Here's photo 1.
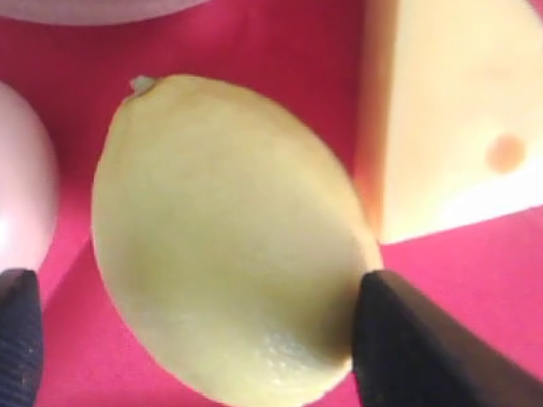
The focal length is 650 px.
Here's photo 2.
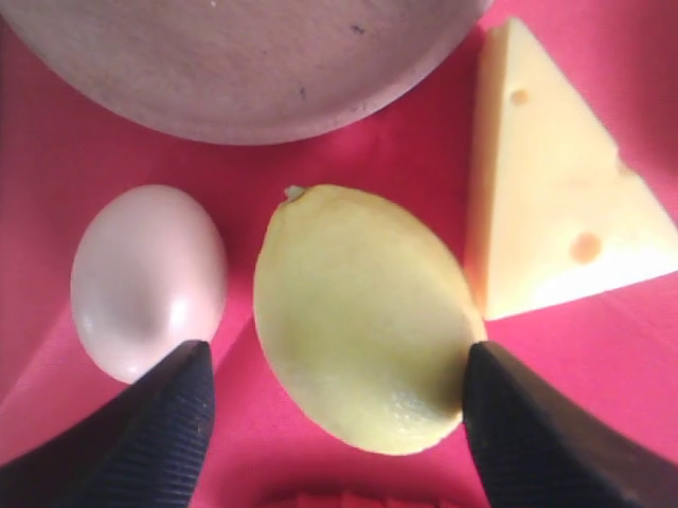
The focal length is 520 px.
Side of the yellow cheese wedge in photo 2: right.
